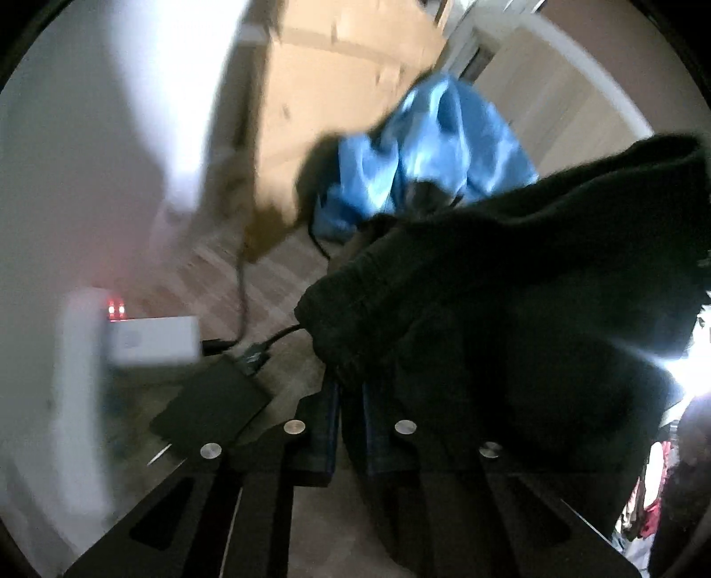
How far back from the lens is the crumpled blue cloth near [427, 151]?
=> about 11.6 in
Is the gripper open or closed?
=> The gripper looks nearly closed, with just a narrow gap between its jaws.
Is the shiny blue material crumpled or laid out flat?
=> Crumpled
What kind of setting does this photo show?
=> An indoor floor area beside a pale wall
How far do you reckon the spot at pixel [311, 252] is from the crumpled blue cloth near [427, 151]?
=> about 7.6 in
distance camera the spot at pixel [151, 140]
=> about 3.9 in
